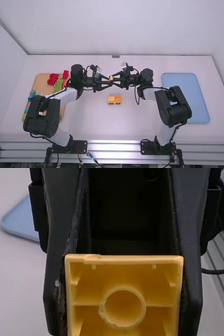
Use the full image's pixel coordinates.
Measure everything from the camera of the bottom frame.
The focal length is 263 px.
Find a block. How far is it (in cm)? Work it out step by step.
Position in the image: (124, 329)
Endpoints: (68, 328), (177, 328)
Apparent span = 177 - 68 = 109 px
Actual span: about 3.1 cm
Distance = focal length * actual span / apparent span = 263 * 3.1 / 109 = 7.5 cm
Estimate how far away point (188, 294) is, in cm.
7.1
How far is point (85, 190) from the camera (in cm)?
10.9
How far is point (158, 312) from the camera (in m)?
0.077
